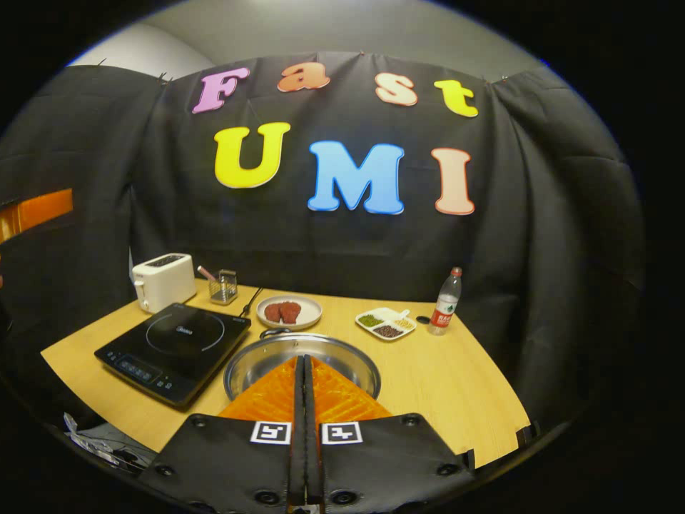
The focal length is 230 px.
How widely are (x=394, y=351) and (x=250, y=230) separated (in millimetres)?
707

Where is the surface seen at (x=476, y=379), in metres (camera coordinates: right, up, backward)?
(0.335, -0.318, -0.404)

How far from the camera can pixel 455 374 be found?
43.3 cm

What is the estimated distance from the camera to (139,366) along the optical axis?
0.24m

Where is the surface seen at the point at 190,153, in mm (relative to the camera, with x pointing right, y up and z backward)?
(-637, 532, -745)

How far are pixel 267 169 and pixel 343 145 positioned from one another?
307 millimetres

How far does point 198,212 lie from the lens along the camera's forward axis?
82.3cm

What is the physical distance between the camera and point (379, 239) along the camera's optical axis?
851mm

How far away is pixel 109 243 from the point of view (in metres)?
0.66

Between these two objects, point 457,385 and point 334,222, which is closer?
point 457,385

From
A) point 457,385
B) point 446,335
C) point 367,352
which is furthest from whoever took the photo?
point 446,335

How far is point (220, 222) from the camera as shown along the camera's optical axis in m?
0.84

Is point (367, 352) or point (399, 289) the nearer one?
point (367, 352)

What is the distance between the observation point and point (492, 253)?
807 millimetres

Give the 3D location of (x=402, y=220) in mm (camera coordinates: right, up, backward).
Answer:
(226, 155, -833)

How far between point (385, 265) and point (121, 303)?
1.27 metres

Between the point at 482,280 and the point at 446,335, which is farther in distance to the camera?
the point at 482,280

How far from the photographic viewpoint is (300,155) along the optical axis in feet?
2.56

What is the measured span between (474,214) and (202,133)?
3.958 feet

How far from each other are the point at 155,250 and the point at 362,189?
95.0 centimetres

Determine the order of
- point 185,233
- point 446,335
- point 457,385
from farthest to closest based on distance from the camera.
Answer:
point 185,233
point 446,335
point 457,385

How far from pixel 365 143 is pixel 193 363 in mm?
917

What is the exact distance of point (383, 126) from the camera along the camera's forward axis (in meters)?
0.75
